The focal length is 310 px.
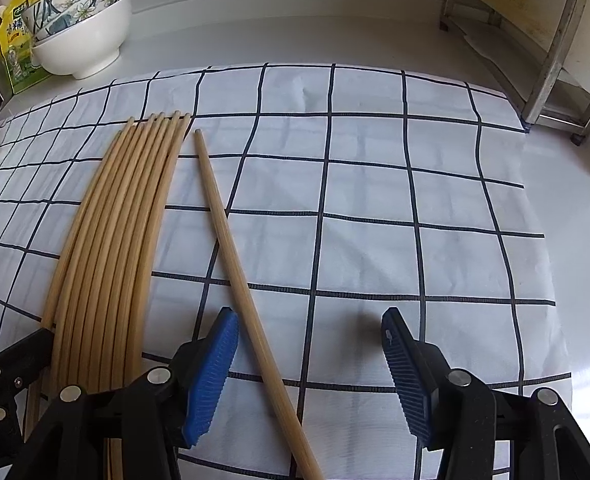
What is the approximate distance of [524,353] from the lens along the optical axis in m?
0.105

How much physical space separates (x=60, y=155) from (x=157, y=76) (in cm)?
10.3

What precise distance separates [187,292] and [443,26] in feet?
1.331

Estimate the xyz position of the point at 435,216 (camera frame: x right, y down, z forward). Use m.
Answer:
(0.071, -0.012, 0.148)

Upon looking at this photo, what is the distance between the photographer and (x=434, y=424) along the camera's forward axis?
61 mm

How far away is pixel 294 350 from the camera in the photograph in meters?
0.119

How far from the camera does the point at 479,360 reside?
0.351ft

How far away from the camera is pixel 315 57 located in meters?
0.248

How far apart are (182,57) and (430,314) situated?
0.320 m

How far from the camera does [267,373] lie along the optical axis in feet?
0.372

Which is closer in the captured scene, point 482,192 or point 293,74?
point 482,192

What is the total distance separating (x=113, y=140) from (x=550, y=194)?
309mm

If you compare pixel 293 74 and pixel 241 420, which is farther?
pixel 293 74

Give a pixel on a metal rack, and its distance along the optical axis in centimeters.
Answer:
(532, 33), 15.0 centimeters

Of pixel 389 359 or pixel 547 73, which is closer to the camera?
pixel 389 359

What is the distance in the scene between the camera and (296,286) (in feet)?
0.436

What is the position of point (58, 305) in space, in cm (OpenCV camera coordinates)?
(-12.7, 3.4, 13.0)

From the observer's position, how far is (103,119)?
21.1 cm
